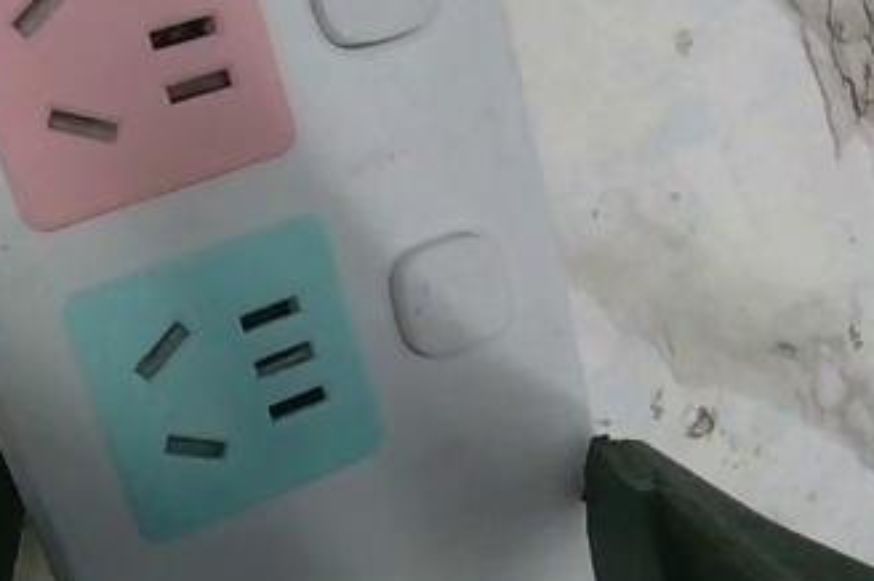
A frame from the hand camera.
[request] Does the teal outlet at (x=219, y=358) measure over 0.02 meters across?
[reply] Yes.
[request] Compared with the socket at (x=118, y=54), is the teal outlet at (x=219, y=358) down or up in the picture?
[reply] down
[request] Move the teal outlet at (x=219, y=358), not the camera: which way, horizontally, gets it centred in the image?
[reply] right
